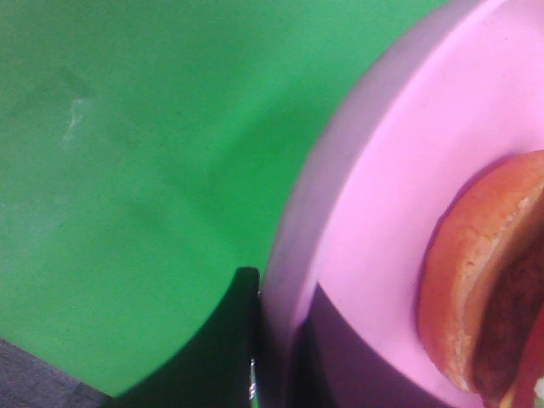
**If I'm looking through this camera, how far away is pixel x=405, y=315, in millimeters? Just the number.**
156

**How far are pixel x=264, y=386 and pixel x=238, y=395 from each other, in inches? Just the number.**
1.4

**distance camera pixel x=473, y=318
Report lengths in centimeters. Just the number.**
14.7

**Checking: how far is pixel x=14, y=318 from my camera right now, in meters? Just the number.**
0.234

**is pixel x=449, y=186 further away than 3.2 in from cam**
yes

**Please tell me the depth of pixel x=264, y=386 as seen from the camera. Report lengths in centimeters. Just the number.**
9.4

